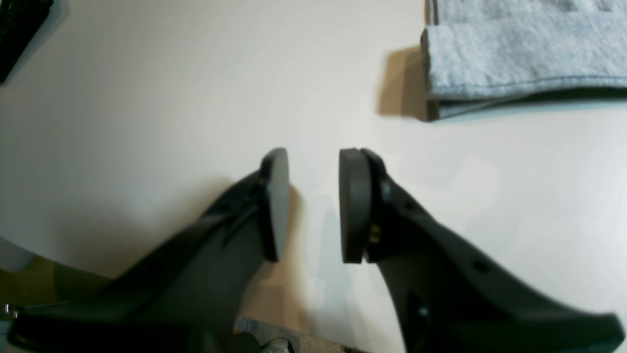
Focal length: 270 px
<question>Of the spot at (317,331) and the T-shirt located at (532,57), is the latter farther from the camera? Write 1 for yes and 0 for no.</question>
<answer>0</answer>
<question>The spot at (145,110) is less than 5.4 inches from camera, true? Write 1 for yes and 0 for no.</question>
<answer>0</answer>
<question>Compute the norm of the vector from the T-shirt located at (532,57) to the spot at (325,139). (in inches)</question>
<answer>~4.4 inches</answer>
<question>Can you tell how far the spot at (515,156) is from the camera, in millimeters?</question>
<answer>~132 millimeters</answer>
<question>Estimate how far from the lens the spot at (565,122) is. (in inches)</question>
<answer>~5.0 inches</answer>
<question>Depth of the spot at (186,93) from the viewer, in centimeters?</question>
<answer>~22.9 centimeters</answer>
